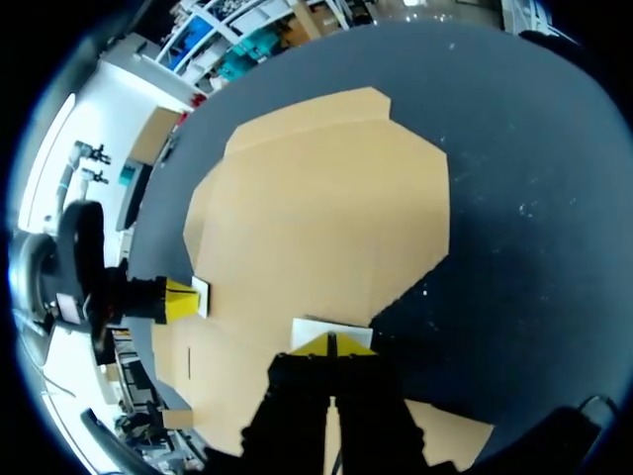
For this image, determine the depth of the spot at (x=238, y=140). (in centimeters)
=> 19.7 cm
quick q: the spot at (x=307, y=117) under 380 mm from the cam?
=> yes
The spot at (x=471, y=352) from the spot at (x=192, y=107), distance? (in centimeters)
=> 370.1 cm
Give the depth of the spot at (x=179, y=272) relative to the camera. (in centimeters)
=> 20.9 cm
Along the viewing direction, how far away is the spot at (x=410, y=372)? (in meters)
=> 0.092 m
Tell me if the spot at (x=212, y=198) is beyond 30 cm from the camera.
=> no
